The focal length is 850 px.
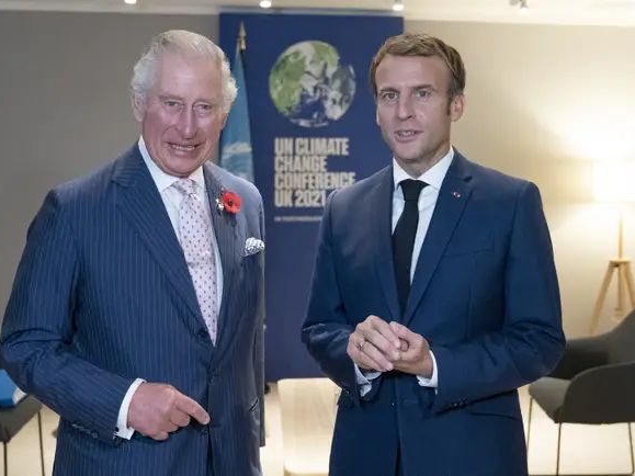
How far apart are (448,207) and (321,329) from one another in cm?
46

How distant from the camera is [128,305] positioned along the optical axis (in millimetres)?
2002

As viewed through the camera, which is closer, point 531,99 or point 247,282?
point 247,282

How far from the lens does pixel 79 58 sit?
6.85 m

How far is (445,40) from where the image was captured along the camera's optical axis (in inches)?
281

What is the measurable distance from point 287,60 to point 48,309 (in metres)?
5.25

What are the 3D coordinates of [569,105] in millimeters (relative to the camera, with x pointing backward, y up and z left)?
(-7347, 1141, -2178)

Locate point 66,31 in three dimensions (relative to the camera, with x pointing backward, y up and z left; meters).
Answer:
(-6.82, 1.67, 2.02)

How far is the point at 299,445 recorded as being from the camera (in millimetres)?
3927

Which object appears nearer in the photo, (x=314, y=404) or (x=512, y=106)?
(x=314, y=404)

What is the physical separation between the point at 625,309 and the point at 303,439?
4.25 metres

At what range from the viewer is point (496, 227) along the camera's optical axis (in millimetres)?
2090

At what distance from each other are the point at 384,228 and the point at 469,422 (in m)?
0.52

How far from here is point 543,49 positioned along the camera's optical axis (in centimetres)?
726

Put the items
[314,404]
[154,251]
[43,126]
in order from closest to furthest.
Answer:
[154,251] → [314,404] → [43,126]

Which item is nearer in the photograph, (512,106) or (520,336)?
(520,336)

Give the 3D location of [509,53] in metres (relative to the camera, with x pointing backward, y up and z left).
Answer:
(-7.21, 1.57, -1.63)

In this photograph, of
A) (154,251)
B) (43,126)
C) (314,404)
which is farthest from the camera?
(43,126)

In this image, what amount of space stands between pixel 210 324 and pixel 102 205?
0.39m

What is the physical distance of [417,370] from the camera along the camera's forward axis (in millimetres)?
1978

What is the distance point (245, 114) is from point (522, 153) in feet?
7.86

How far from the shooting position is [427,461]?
2.05m

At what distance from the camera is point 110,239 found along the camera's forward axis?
79.3 inches
